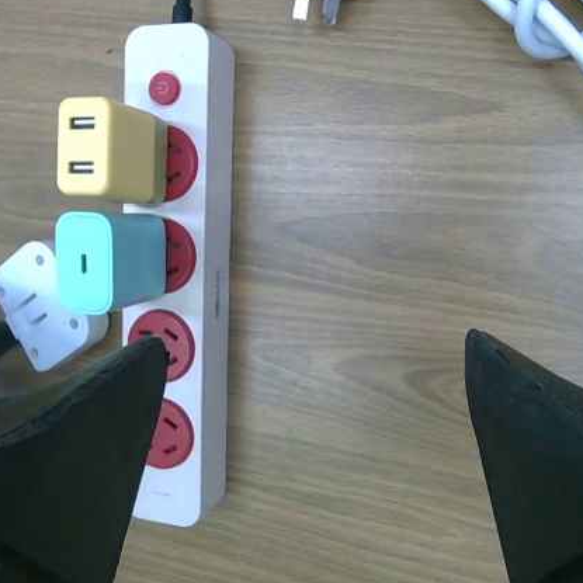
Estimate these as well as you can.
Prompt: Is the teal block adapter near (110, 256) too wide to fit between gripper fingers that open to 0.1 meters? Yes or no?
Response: No

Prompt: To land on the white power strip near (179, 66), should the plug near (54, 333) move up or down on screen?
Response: up

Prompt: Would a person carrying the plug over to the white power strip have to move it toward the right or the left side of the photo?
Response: right

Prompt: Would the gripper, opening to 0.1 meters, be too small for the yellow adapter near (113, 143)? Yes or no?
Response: No

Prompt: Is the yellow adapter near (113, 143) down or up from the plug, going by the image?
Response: up

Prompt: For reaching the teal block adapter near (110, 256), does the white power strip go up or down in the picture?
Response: down

